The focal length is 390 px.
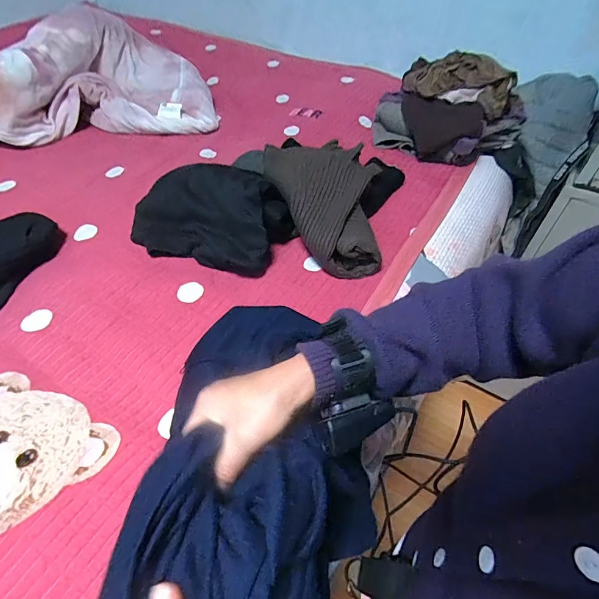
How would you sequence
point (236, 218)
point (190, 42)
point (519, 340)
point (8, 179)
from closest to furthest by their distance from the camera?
point (519, 340)
point (236, 218)
point (8, 179)
point (190, 42)

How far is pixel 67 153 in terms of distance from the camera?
0.968 m

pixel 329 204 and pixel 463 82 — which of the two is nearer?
pixel 329 204

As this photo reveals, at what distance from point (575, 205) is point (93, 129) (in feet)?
3.990

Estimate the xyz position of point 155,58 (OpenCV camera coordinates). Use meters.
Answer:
(-0.431, -0.724, 1.157)

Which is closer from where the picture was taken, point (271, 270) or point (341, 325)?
point (341, 325)

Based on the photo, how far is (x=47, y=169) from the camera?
2.992 feet

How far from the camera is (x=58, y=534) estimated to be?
16.14 inches

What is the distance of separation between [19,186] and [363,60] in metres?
1.169

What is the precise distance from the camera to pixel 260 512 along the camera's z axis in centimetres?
26.9

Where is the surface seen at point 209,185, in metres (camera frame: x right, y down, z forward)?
(-0.160, -0.203, 0.686)

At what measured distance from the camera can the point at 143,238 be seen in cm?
70.0

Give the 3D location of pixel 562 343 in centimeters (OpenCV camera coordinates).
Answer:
(18.7, 3.1, 27.4)

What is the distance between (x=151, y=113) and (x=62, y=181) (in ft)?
0.997

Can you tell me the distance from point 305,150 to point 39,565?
0.693m

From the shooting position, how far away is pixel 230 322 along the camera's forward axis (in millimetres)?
592

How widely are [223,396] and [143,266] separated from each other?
456mm

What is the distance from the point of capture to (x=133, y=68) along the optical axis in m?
1.123

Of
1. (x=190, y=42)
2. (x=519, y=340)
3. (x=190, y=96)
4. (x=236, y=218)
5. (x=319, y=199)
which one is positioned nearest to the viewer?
(x=519, y=340)

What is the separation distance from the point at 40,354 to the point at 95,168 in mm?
540

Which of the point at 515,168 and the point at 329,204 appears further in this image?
the point at 515,168

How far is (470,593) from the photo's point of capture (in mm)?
200

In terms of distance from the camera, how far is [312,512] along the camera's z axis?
29.1 centimetres
